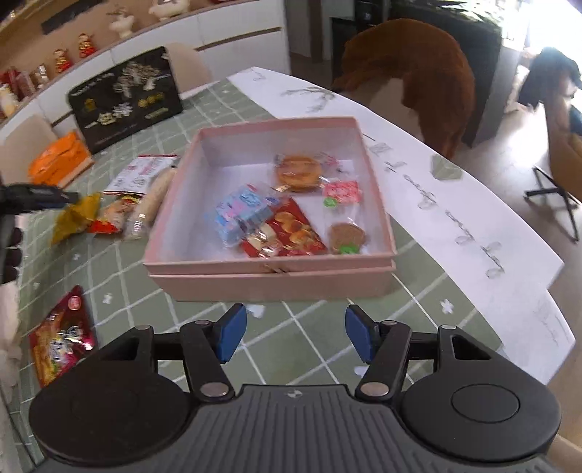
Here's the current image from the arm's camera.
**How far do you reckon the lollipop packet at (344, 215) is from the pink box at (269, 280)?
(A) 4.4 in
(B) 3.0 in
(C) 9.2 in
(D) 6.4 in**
A

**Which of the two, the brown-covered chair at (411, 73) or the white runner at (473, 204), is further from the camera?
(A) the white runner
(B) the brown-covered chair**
B

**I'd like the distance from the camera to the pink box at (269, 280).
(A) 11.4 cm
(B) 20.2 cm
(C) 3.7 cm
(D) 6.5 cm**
B

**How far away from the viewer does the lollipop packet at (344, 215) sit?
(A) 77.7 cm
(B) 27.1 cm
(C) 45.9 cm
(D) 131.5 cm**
B

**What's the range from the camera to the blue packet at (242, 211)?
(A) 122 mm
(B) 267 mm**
B

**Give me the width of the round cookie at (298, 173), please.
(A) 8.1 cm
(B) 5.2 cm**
B

